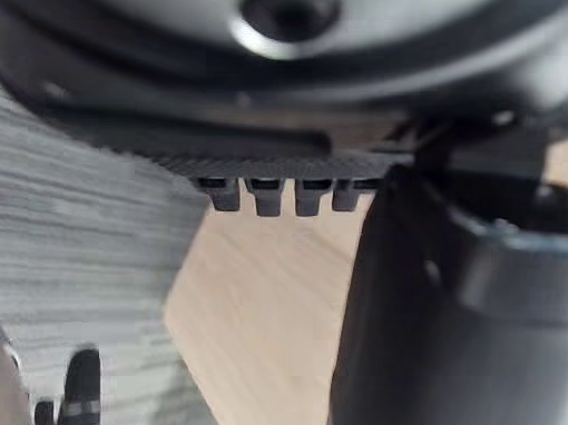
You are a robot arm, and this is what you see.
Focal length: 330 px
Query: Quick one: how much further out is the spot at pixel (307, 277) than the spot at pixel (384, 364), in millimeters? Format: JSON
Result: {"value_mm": 521}
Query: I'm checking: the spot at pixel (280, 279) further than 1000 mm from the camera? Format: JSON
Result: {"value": false}
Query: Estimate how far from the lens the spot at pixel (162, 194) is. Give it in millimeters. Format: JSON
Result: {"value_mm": 789}
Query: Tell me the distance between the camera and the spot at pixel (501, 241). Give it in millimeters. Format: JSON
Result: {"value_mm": 40}
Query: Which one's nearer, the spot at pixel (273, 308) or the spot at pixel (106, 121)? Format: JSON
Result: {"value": "spot at pixel (106, 121)"}
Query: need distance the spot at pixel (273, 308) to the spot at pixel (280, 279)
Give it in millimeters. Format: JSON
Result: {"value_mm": 56}
